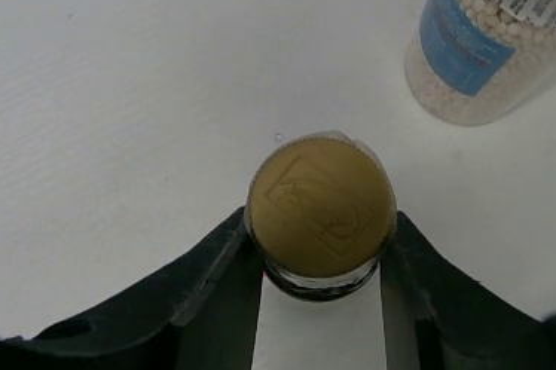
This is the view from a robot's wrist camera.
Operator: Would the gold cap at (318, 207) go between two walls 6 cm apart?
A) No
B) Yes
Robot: B) Yes
